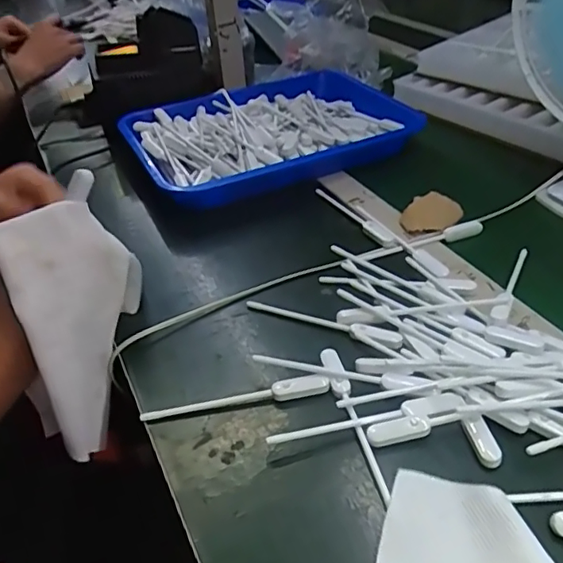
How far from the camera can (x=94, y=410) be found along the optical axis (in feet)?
1.470

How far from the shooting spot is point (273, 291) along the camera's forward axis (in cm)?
52.2

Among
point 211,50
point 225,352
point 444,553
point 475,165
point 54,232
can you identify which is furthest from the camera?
point 211,50

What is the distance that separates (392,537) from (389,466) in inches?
2.08

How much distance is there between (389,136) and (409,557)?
1.620 ft

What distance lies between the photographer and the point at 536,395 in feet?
1.271

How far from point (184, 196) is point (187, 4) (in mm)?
468

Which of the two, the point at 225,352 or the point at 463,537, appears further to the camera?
the point at 225,352

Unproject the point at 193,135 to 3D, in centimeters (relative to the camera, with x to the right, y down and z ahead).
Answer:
(-11.6, -19.3, 71.5)

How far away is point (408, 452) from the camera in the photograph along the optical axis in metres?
0.383

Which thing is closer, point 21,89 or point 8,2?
point 21,89

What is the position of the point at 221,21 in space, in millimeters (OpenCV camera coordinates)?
(-92, -398, 827)

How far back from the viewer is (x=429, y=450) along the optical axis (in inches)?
15.10

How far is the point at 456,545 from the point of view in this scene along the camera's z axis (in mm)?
324

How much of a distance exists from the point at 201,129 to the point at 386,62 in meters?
0.361

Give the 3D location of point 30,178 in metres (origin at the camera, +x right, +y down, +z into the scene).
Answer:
(-0.229, -0.094, 0.496)

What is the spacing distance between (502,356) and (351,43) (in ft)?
2.251

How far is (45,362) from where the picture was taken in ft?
1.287

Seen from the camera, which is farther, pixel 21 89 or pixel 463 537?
pixel 21 89

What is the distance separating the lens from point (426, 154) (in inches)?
31.67

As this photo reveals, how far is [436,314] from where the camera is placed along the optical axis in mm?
463

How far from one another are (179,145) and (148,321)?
0.295m

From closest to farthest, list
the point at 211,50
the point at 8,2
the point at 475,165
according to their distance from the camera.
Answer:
the point at 475,165, the point at 211,50, the point at 8,2
